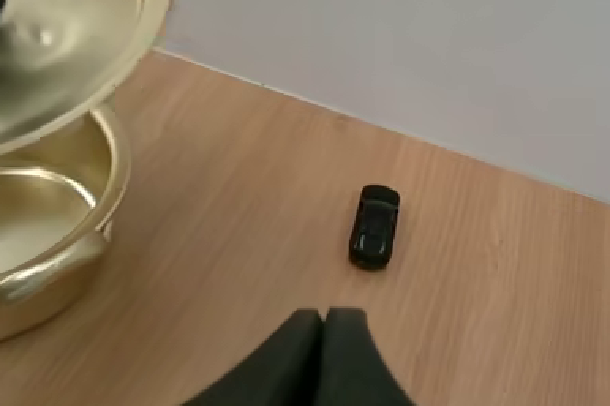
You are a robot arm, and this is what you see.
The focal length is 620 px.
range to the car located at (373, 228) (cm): 39.3
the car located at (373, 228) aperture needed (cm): 2.6
